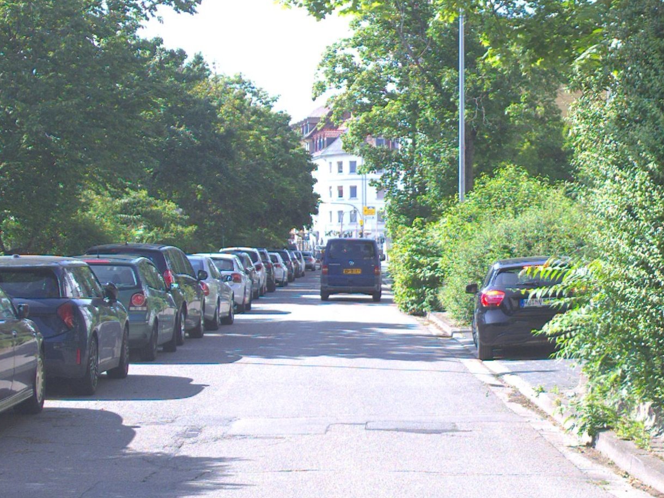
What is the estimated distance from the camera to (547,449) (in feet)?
48.1

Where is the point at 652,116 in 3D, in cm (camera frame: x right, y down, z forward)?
(238, -98, 1384)

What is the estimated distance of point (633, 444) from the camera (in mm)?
13909

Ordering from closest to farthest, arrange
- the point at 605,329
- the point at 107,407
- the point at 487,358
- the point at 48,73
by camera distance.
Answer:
1. the point at 605,329
2. the point at 107,407
3. the point at 487,358
4. the point at 48,73

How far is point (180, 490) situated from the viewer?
12076 millimetres

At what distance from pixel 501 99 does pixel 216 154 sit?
474 inches

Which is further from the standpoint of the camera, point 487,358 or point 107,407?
point 487,358

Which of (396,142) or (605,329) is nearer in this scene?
(605,329)

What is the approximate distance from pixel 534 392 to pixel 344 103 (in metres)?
53.7

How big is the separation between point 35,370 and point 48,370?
666 millimetres

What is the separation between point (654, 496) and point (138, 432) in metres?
5.30

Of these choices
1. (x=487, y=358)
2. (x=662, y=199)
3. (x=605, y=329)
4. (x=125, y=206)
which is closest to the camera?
(x=662, y=199)

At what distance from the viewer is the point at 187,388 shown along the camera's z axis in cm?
2051

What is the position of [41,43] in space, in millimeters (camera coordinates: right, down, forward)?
(-4718, -3308, 30396)

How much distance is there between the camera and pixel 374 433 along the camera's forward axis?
15.7 m

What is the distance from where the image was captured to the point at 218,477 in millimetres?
12826

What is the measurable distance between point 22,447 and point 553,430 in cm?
468

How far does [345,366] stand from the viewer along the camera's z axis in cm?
2469

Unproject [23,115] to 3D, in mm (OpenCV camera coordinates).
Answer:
(-4865, -2094, 29512)

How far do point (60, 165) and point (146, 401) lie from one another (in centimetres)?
1452

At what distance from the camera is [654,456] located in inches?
514

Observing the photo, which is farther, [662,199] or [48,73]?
[48,73]

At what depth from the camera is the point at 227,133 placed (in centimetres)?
5955
